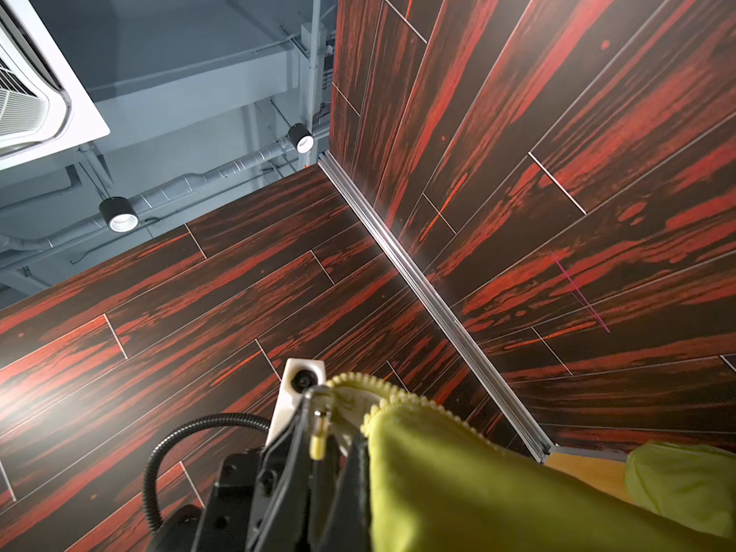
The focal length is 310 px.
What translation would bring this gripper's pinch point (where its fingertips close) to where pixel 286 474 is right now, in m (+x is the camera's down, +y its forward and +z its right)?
(0.035, 0.047, -0.036)

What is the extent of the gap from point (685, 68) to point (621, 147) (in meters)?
0.081

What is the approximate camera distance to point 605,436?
611mm

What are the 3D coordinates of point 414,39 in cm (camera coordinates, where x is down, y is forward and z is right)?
(-35.8, 49.4, 7.5)

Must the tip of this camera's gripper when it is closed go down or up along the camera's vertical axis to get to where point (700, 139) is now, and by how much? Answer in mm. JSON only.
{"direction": "up", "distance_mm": 177}

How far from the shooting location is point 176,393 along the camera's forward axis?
0.651 metres

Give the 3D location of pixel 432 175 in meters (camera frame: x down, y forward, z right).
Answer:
(-0.191, 0.619, 0.132)

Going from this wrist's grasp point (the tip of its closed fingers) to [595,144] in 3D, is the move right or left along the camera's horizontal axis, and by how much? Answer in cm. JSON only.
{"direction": "right", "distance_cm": 27.8}

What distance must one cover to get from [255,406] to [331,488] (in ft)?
1.985

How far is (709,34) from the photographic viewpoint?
26.8 cm

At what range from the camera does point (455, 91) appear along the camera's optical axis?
48.4 centimetres

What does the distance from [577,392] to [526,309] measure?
0.615 feet

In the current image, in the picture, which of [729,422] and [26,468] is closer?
[729,422]

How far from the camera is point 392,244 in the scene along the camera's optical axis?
0.870 m

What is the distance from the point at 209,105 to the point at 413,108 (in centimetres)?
223.9

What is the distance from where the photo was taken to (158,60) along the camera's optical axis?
1925 mm

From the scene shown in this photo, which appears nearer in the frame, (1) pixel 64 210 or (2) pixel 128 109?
(2) pixel 128 109

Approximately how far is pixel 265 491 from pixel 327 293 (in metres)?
0.641

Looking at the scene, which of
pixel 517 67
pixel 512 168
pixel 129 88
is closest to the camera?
pixel 517 67

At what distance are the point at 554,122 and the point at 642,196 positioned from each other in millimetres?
133

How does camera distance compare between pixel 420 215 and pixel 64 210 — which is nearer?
pixel 420 215

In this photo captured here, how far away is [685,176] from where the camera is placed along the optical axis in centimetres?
32.6

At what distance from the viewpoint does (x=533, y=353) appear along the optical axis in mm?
652

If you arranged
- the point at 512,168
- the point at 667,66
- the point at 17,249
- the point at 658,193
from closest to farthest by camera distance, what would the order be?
the point at 667,66 → the point at 658,193 → the point at 512,168 → the point at 17,249

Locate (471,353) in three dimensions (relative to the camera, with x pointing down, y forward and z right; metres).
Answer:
(0.191, 0.817, 0.275)

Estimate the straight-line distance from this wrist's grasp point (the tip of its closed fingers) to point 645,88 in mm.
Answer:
430

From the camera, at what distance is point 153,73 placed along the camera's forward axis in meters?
1.881
